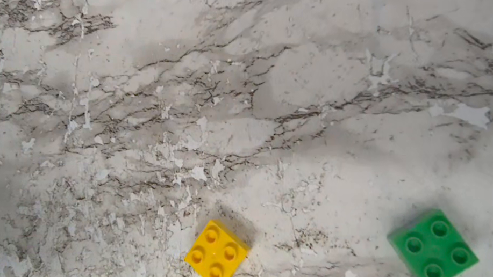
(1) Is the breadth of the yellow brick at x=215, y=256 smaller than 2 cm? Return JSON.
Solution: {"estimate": false}
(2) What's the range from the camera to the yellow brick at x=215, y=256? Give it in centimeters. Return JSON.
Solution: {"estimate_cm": 24.1}
